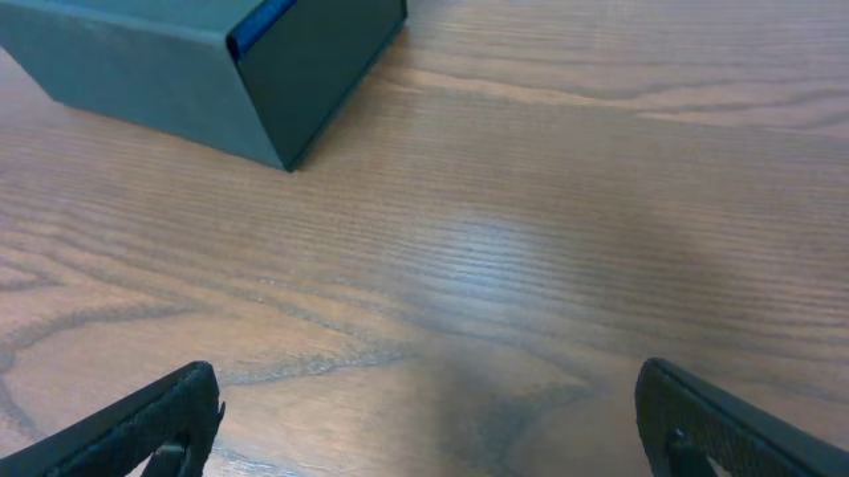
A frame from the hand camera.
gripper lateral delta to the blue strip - 7.8 cm to the left
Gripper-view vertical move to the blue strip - up
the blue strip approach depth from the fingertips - 15.1 cm
